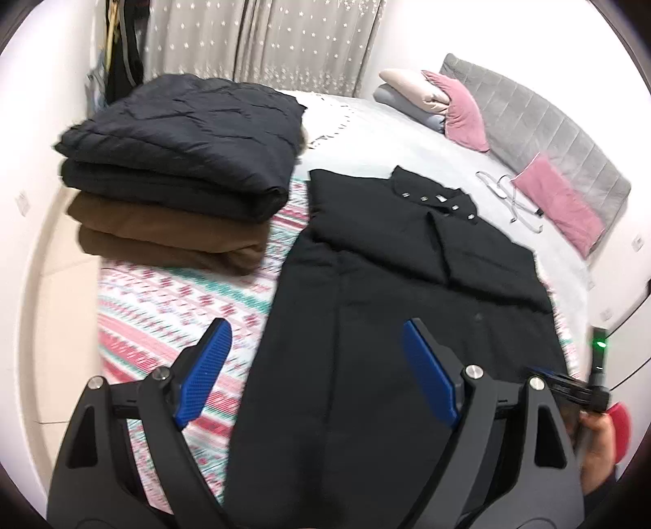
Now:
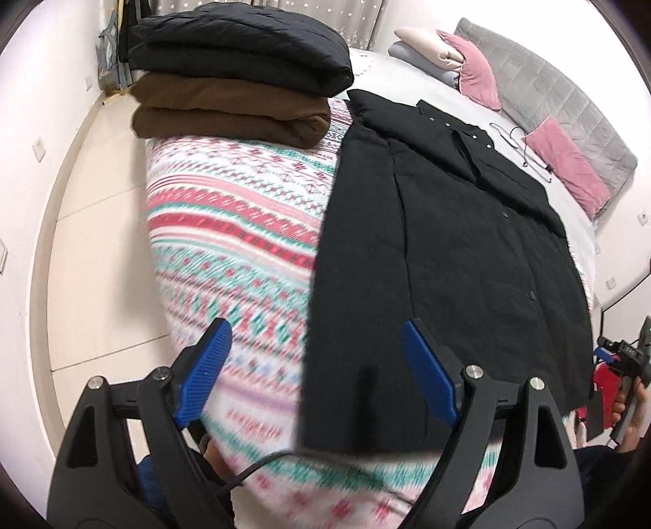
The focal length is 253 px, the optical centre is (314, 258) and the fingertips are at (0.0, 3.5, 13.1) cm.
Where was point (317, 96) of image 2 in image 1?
[248, 222]
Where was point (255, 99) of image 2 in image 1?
[182, 232]
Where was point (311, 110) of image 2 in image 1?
[240, 243]
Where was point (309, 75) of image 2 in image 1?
[235, 199]
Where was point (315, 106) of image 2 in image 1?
[245, 237]
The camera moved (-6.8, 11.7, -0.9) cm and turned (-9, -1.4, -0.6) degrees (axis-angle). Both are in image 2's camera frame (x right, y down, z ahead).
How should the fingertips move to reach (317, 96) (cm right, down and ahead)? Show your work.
In image 1: (248, 222)
Lens distortion: too large to triangulate
Estimated depth: about 26.1 cm
Right of the camera: about 0.3 cm
Down from the camera: about -19.6 cm
Offset = (right, down, depth) - fingertips = (0.3, -19.6, 26.1) - (0.0, 3.5, 13.1) = (0.3, -23.1, 13.0) cm
Would the fingertips close on that exact spot? no
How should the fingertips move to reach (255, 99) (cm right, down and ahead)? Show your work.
In image 1: (182, 232)
Lens distortion: too large to triangulate
Estimated depth: about 24.4 cm
Right of the camera: about -6.9 cm
Down from the camera: about -18.2 cm
Offset = (right, down, depth) - fingertips = (-6.9, -18.2, 24.4) - (0.0, 3.5, 13.1) = (-6.9, -21.7, 11.3) cm
Would the fingertips close on that exact spot? no
